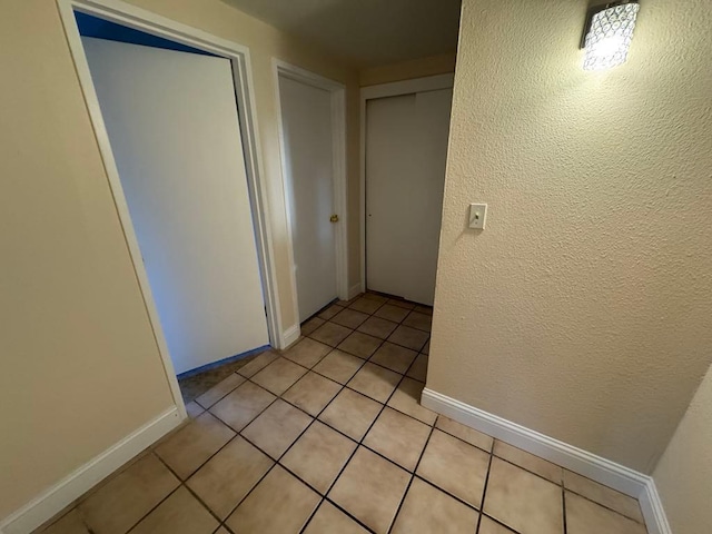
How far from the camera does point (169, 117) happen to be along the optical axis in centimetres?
147

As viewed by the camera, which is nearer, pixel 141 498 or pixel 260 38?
pixel 141 498

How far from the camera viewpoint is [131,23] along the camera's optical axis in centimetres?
115

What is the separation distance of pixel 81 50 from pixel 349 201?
191 cm

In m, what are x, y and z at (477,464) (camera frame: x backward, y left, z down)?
(-1.31, -0.58, 0.94)

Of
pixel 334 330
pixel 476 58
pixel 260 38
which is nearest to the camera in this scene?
pixel 476 58

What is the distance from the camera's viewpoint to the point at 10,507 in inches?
41.1

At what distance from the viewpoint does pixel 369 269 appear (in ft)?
10.1

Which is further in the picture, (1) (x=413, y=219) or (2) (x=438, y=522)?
(1) (x=413, y=219)

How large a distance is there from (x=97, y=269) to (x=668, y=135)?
2.10 metres

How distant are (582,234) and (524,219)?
0.20m

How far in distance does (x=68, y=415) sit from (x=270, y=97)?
6.20 ft

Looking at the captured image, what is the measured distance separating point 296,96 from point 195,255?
136 cm

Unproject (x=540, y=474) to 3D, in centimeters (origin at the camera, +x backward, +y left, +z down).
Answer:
(-127, -84, 95)

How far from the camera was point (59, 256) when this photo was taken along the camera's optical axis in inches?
41.4

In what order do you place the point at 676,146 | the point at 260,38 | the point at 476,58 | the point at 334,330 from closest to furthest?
1. the point at 676,146
2. the point at 476,58
3. the point at 260,38
4. the point at 334,330

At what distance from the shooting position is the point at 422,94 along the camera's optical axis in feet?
7.45

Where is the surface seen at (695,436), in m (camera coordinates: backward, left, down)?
(-0.95, -1.17, 0.58)

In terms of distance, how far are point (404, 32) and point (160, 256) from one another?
202 centimetres

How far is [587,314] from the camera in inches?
43.3

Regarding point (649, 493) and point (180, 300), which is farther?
point (180, 300)

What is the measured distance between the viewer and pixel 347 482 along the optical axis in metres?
1.24

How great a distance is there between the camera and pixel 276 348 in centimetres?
216
